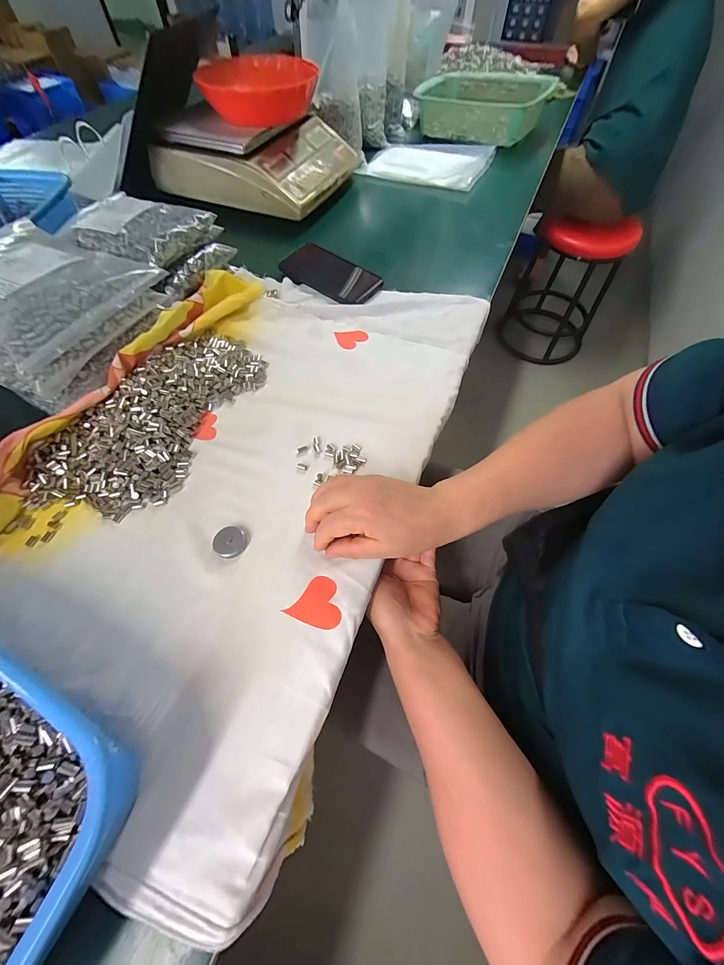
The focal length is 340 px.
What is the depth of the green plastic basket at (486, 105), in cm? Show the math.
Endpoints: (413, 93), (552, 95)
Real span ~ 32.9 cm
Span in pixels = sqrt((552 - 413)**2 + (95 - 93)**2) = 139 px
Depth = focal length * real span / span in pixels = 340 * 32.9 / 139 = 80.5 cm
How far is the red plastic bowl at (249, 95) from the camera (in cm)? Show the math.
Endpoints: (193, 80), (318, 80)
Real span ~ 22.4 cm
Span in pixels = 318 - 193 = 125 px
Depth = focal length * real span / span in pixels = 340 * 22.4 / 125 = 60.9 cm
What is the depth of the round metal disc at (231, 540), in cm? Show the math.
Endpoints: (212, 541), (249, 541)
Real span ~ 3.5 cm
Span in pixels = 249 - 212 = 37 px
Depth = focal length * real span / span in pixels = 340 * 3.5 / 37 = 32.2 cm
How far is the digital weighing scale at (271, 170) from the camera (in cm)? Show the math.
Endpoints: (161, 192), (360, 155)
Real span ~ 39.5 cm
Span in pixels = sqrt((360 - 161)**2 + (192 - 155)**2) = 202 px
Depth = focal length * real span / span in pixels = 340 * 39.5 / 202 = 66.5 cm
